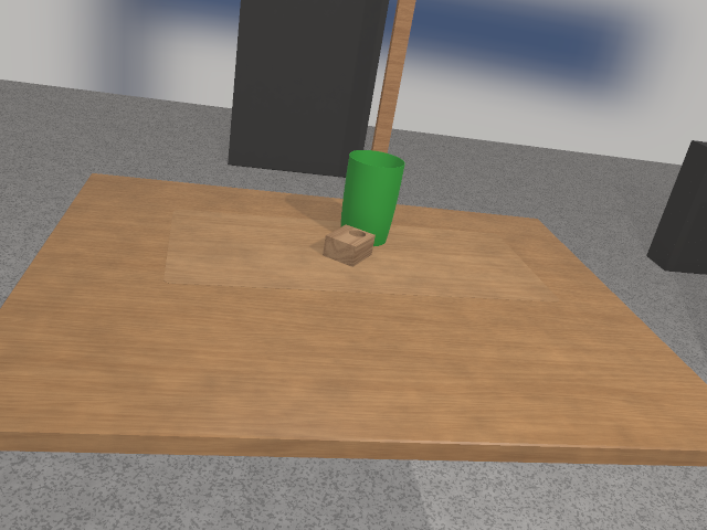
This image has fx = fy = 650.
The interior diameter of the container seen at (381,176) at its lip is 102 mm.
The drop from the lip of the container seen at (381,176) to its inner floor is 156 mm.
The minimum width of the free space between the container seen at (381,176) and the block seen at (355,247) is 14 mm.
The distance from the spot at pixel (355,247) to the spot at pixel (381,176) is 144 mm.
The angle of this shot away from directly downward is 65 deg.
